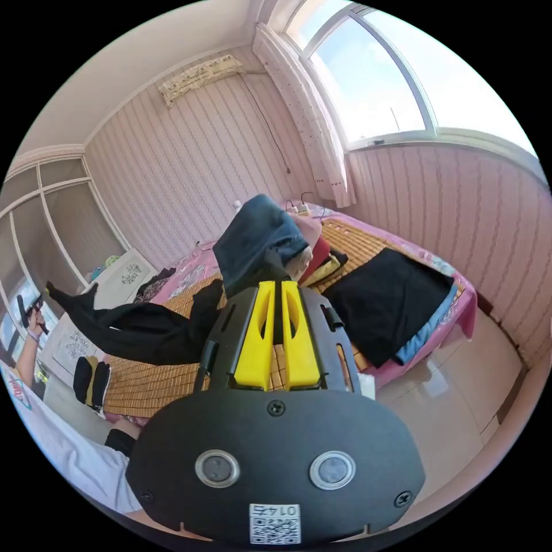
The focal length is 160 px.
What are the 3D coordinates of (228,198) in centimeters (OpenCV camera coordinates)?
(-71.4, -124.8, 216.1)

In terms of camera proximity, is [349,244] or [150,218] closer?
[349,244]

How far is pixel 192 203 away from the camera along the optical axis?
6.767 feet

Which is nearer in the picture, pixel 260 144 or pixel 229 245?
pixel 229 245

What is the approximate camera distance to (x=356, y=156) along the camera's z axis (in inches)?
54.88

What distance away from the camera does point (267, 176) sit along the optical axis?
6.967 ft

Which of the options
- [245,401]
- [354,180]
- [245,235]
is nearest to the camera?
[245,401]

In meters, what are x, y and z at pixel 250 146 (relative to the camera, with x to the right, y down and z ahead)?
(-0.375, -1.951, 1.829)

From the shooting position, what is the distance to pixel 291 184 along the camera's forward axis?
2.25 meters

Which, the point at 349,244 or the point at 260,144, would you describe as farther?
the point at 260,144

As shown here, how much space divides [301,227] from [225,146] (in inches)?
89.58

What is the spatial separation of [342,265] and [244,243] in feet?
1.32

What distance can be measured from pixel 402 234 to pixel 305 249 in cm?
166.0

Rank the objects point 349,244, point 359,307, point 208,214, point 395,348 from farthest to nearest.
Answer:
point 208,214 > point 349,244 > point 359,307 > point 395,348

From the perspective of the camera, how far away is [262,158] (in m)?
1.96

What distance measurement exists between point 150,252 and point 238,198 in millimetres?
1747

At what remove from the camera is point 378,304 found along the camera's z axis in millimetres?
413

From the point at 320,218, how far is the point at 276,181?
145.4 cm

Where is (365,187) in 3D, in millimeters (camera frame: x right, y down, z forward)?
(1075, -1134, 1567)

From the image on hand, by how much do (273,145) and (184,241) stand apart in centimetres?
204.0

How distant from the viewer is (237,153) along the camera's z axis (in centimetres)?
185.1

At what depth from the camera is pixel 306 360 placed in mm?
65

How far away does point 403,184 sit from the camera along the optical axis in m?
1.05
